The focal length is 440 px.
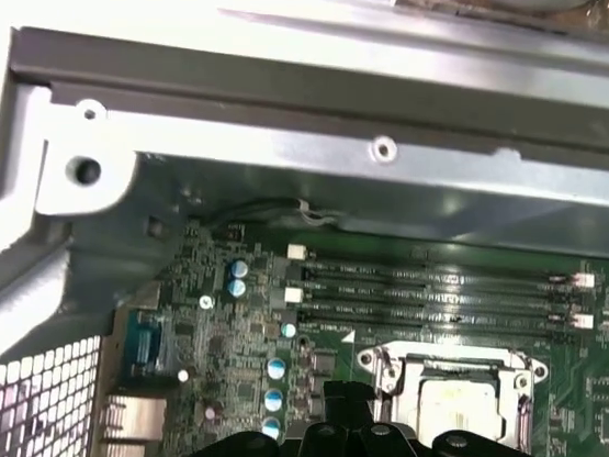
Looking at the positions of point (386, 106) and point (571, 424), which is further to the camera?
point (571, 424)

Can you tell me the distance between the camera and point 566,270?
0.23 metres

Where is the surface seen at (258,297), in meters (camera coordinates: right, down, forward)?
(-0.023, 0.034, 0.219)

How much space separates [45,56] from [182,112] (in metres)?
0.02

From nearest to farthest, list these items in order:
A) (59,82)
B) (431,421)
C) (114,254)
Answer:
1. (59,82)
2. (114,254)
3. (431,421)

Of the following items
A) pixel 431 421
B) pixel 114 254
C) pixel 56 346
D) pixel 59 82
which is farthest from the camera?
pixel 431 421

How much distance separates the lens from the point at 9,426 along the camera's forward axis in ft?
0.39

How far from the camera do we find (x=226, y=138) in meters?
0.07

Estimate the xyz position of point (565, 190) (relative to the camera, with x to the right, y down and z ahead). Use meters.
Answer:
(0.048, -0.007, 0.078)

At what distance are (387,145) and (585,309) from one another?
196 millimetres

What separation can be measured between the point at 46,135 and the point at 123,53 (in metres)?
0.02

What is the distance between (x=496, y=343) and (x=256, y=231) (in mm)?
138

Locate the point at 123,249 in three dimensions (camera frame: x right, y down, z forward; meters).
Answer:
(-0.048, 0.006, 0.118)

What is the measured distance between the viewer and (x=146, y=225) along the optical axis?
12.9 cm

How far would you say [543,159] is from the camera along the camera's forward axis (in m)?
0.08

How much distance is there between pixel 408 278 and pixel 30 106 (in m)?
0.19

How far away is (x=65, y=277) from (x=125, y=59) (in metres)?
0.04

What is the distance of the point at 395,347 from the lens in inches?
8.63

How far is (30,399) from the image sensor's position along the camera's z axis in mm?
128

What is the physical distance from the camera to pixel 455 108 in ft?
0.25

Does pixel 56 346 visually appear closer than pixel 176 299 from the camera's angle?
Yes

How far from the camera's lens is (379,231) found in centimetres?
21.7

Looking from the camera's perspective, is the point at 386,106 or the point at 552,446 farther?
the point at 552,446
